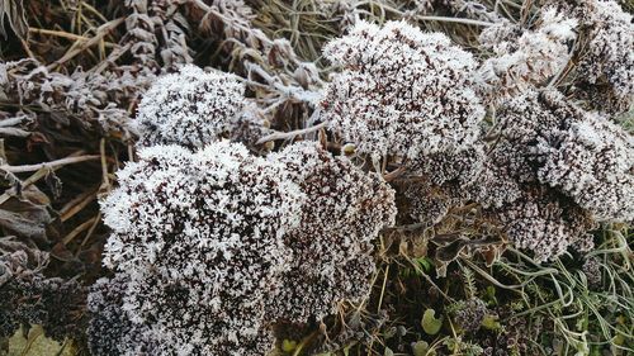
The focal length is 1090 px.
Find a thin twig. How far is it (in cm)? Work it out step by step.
Pixel: (289, 133)
Edge pixels: (256, 142), (326, 124)
Size in the image = sqrt((326 - 256)^2 + (142 - 124)^2) = 72 px
Physical size: about 4.0 cm
Depth = focal length * physical size / size in the image = 1090 * 4.0 / 72 = 60.6 cm
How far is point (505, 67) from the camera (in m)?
0.543
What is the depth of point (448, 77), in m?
0.548
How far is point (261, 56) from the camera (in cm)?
72.5
